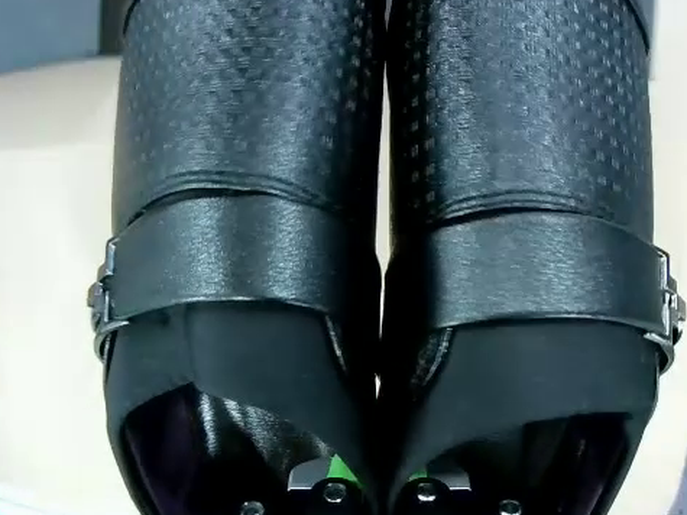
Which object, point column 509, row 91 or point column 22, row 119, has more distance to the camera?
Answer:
Point column 22, row 119 is further away.
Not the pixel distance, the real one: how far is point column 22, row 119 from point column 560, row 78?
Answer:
Looks like 44.4 cm.
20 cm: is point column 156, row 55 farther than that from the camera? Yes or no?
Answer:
No.
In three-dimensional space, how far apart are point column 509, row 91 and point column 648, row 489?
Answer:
Roughly 44.2 cm.
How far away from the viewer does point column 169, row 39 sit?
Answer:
Its depth is about 10.9 cm.
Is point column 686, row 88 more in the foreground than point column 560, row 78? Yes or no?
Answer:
No.
